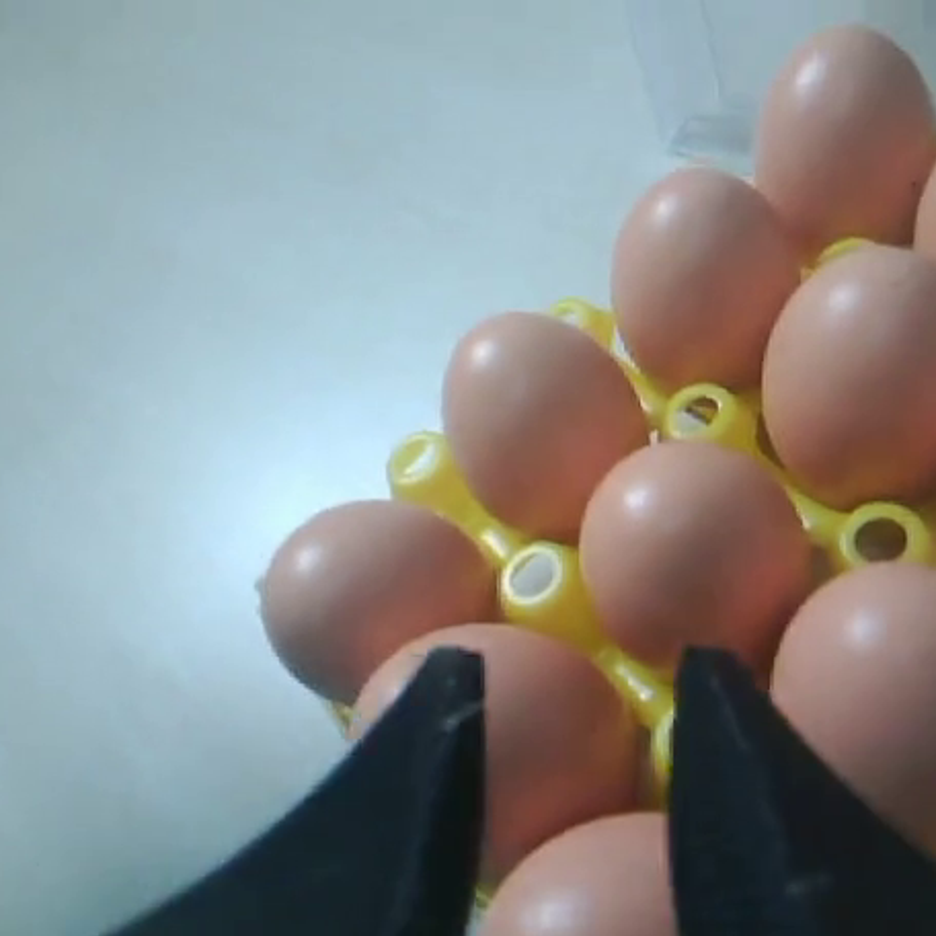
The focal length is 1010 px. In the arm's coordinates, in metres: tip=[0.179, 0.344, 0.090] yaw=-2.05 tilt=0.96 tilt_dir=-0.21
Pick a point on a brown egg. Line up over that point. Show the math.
Brown egg: pixel (707, 265)
Going straight down, the gripper lands at: (757, 871)
Gap right in the picture ≈ 0.010 m (measured in the arm's xy plane; from this camera angle, the point appears left of the landing spot)
Gap up in the picture ≈ 0.107 m
Picture right, in the arm's axes = (cos(yaw), sin(yaw)) = (cos(-2.05), sin(-2.05)) = (-0.461, -0.887)
Picture up, in the arm's axes = (-sin(yaw), cos(yaw)) = (0.887, -0.461)
Move = gap right · picture right + gap up · picture up = 0.010 · (-0.461, -0.887) + 0.107 · (0.887, -0.461) = (0.090, -0.058) m
New position = tip + move = (0.179, 0.344) + (0.090, -0.058) = (0.269, 0.286) m
Length of the move = √(0.090² + (-0.058)²) = 0.107 m
Lined up before moving (within 0.02 m)? 0.107 ≥ 0.02, so no
